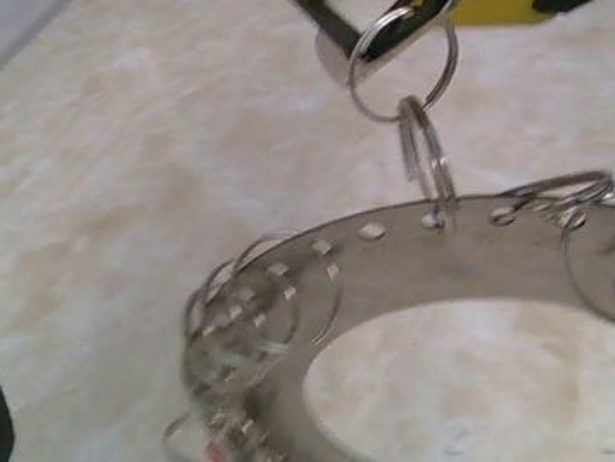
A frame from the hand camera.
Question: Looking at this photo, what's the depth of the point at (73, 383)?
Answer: 40.3 cm

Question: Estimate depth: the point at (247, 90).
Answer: 56.9 cm

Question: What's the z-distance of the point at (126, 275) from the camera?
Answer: 45.1 cm

